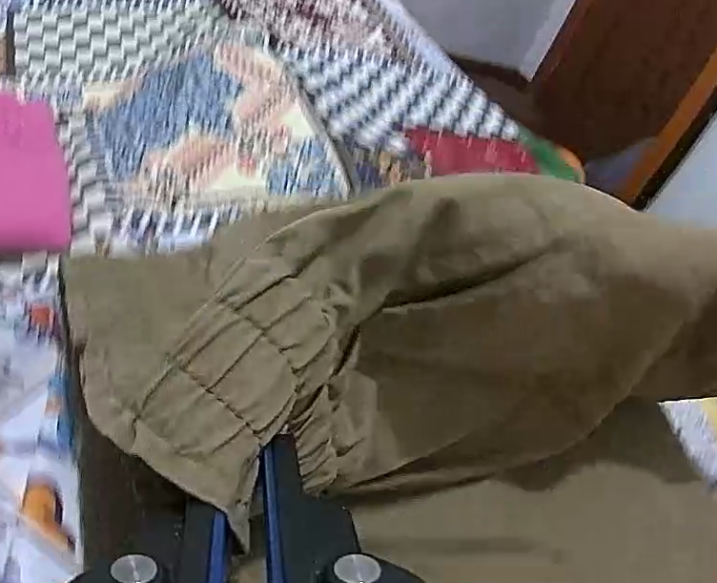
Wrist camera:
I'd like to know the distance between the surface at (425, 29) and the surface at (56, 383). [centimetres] 210.7 cm.
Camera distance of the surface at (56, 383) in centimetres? 22.3 cm.
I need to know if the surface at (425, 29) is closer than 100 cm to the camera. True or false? False.
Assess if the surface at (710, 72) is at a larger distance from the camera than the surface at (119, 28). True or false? True.
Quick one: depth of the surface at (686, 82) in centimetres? 173.5 cm.
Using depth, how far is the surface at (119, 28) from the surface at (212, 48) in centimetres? 14.5 cm.
